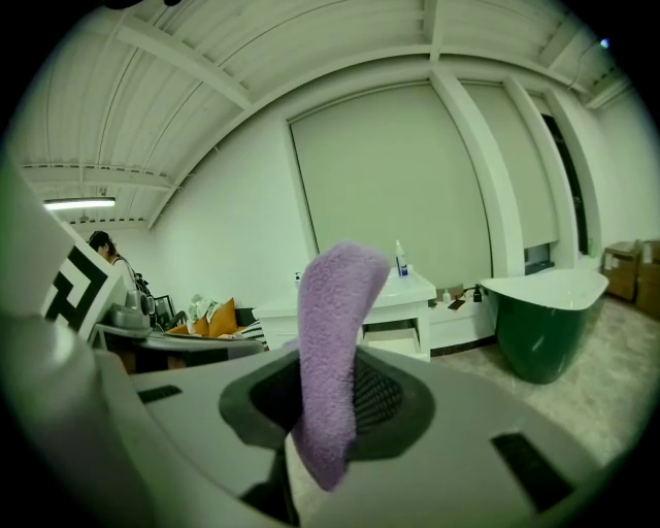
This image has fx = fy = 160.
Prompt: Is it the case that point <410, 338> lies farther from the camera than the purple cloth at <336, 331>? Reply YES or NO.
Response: YES

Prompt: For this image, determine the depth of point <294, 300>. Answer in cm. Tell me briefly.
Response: Point <294, 300> has a depth from the camera of 95.9 cm.

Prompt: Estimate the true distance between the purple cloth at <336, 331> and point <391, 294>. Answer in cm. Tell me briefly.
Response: The purple cloth at <336, 331> and point <391, 294> sit about 61.3 cm from each other.

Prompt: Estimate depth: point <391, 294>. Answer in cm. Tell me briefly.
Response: The depth of point <391, 294> is 63.7 cm.

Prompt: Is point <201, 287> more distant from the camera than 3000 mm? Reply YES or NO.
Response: NO

